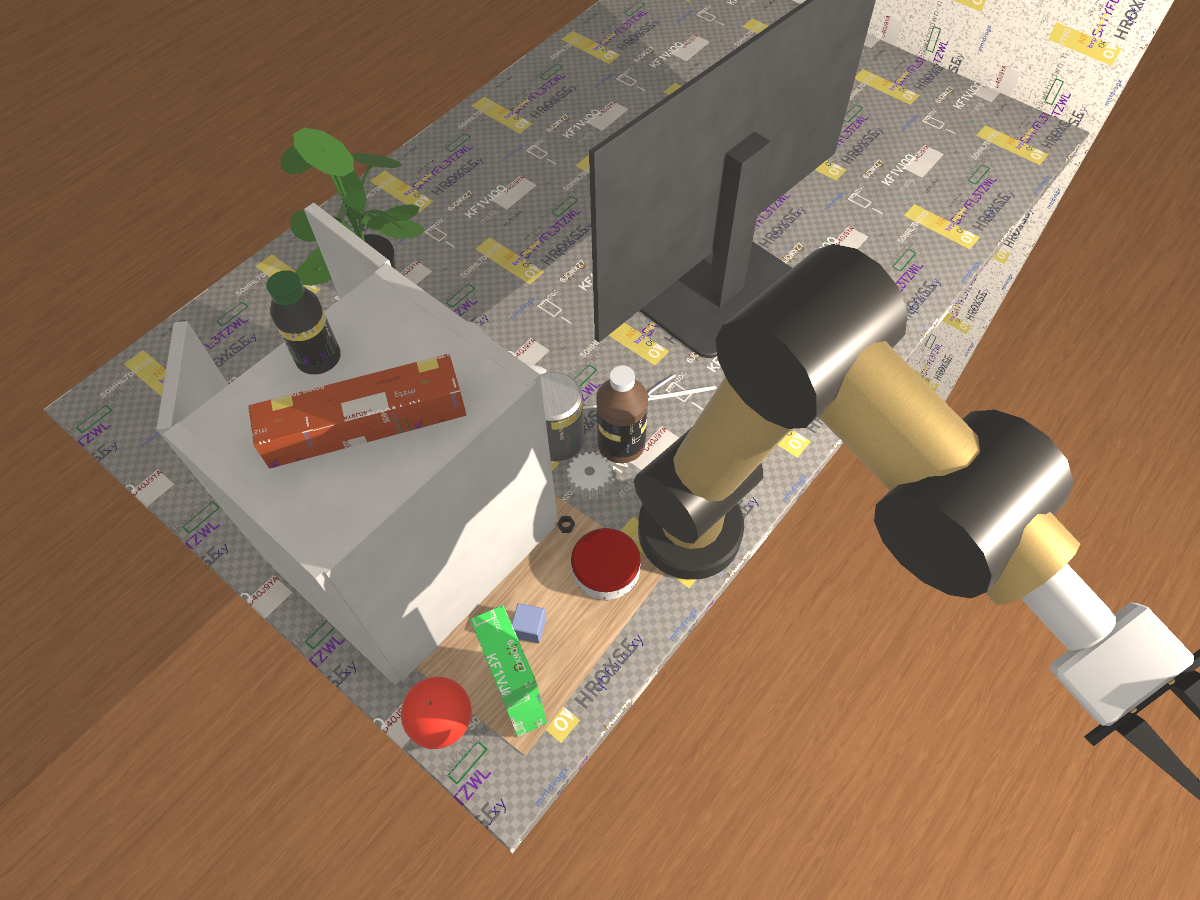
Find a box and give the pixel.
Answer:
(356,411)

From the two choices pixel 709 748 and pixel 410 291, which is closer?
pixel 410 291

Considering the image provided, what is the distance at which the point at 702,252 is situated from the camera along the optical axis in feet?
4.00

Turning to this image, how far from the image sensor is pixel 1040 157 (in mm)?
1483

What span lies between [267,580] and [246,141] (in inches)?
84.42

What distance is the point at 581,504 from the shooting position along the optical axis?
1163 millimetres

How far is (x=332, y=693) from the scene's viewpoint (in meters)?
1.90

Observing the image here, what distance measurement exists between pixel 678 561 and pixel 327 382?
0.46 metres

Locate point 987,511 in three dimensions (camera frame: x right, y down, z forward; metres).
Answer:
(0.276, 0.044, 0.634)

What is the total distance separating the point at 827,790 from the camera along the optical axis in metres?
1.78

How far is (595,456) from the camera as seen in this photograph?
117.2 centimetres

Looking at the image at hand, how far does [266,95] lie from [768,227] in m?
2.18

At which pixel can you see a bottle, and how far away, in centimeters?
(302, 324), 81.4 centimeters

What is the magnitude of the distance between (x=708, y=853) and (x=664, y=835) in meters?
0.09

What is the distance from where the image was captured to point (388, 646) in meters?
0.96

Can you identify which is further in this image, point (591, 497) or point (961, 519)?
point (591, 497)

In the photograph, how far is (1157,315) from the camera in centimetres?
239.1

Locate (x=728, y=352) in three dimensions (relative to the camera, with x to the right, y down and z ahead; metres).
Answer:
(0.100, -0.076, 0.694)

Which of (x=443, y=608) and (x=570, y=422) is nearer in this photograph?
(x=443, y=608)
